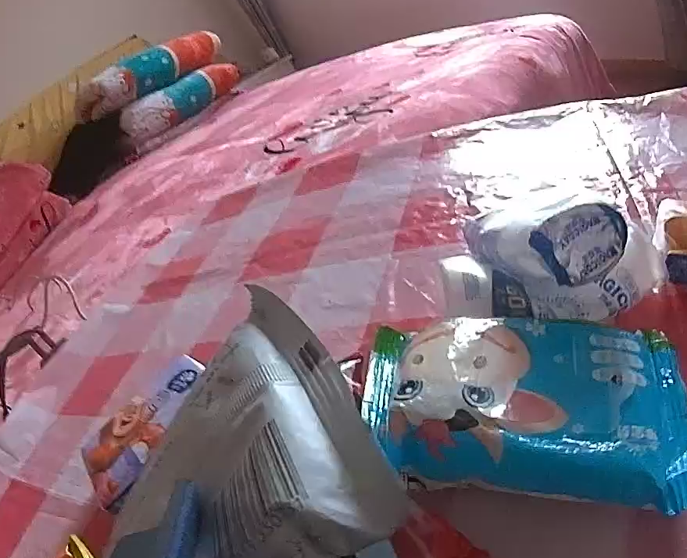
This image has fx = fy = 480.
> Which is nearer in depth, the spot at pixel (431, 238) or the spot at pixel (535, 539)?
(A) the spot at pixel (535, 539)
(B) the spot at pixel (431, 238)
A
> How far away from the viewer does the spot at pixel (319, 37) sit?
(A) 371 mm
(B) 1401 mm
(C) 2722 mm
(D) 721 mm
C
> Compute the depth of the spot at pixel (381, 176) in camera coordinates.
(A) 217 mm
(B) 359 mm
B
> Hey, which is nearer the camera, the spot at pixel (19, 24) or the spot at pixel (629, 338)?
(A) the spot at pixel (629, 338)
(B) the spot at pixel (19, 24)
A
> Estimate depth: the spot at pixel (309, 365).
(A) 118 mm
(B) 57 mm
A
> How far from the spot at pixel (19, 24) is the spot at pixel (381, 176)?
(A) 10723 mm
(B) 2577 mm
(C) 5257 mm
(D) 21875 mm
B
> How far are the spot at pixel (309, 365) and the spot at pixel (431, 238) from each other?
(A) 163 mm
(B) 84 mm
A
